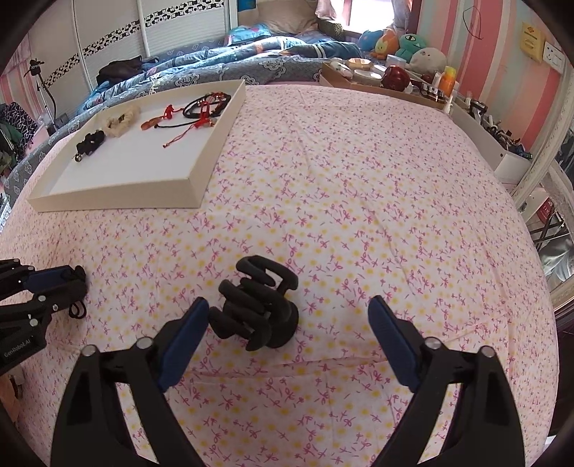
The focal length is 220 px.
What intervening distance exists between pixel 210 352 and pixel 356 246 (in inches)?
4.89

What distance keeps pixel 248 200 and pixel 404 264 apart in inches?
5.33

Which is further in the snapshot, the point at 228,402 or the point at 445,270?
the point at 445,270

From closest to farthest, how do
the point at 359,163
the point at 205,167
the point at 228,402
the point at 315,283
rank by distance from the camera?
1. the point at 228,402
2. the point at 315,283
3. the point at 205,167
4. the point at 359,163

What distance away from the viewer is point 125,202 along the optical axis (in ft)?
0.537

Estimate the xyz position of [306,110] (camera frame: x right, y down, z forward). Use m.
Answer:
(0.026, -0.176, 0.276)

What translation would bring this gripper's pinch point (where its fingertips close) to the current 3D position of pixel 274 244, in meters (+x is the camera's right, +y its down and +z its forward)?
(-0.011, -0.030, 0.029)

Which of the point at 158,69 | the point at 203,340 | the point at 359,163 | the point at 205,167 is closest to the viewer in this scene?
the point at 203,340

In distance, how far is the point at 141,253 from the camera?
0.492ft

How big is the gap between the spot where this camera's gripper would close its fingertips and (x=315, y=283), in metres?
0.023

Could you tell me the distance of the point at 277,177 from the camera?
7.72 inches

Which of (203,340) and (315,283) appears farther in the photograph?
(315,283)

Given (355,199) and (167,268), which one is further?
(355,199)

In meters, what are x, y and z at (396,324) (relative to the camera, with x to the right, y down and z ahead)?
(0.048, 0.039, 0.083)

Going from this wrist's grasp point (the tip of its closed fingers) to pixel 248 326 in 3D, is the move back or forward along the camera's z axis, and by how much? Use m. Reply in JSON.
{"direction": "back", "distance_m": 0.039}

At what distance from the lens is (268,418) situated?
0.094 metres

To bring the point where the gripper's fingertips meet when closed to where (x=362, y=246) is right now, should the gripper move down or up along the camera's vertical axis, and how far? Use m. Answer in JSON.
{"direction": "up", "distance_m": 0.028}

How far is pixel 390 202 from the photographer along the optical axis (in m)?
0.185

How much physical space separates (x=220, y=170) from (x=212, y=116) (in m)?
0.120

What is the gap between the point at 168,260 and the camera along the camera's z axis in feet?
0.486

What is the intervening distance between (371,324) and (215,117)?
29.8cm

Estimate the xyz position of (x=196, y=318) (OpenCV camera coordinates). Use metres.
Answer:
(-0.042, 0.038, 0.090)

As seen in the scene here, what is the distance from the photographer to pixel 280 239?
16.1cm

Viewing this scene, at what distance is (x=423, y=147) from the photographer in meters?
0.247

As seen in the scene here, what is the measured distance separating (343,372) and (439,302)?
9.0 cm

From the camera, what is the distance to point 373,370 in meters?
0.110

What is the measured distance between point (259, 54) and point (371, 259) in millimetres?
1317
